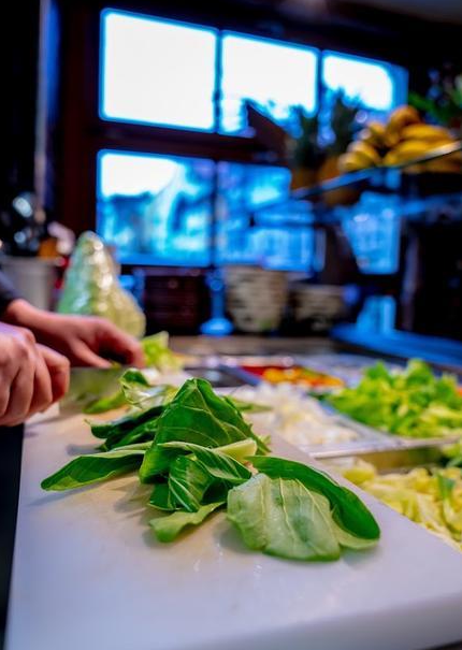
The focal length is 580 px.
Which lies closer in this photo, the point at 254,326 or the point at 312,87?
the point at 254,326

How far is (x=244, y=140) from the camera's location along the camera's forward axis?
3655 mm

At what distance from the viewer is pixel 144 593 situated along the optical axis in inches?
19.8

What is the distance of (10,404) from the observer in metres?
0.82

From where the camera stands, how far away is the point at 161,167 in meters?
3.55

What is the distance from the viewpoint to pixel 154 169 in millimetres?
3530

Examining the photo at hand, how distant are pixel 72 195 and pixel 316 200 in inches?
57.4

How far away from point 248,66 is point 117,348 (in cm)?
290

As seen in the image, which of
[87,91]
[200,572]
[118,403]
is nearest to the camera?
[200,572]

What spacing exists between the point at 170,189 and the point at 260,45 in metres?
1.11

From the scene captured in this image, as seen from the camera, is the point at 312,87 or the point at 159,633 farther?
the point at 312,87

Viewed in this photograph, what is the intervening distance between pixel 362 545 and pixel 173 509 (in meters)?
0.20

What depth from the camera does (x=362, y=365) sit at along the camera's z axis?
7.65 ft

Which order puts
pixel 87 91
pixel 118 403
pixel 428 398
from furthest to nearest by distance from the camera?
pixel 87 91 → pixel 428 398 → pixel 118 403

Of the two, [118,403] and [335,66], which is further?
[335,66]

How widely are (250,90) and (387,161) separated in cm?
194

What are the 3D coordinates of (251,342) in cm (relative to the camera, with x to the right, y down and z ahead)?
(10, 8, 274)

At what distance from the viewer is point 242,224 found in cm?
342

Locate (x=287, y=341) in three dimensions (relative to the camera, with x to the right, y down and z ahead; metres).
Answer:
(0.27, 0.08, 2.79)

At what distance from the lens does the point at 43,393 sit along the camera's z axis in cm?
84

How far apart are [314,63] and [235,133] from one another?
78cm

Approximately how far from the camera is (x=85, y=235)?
2115mm

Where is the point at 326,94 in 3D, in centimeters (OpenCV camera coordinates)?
(62, -151, 385)
